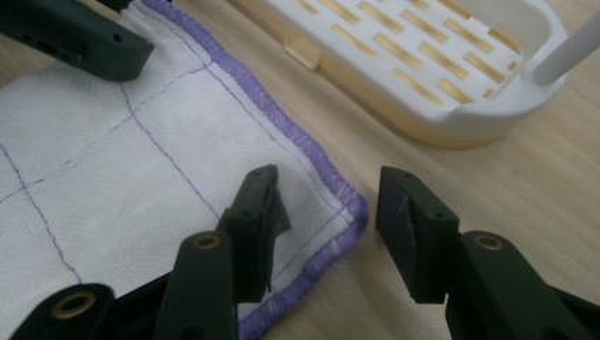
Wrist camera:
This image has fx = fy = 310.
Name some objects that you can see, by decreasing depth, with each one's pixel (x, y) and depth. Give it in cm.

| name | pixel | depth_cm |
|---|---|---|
| white plastic basket | [456, 74] | 11.9 |
| white cloth | [102, 182] | 11.2 |

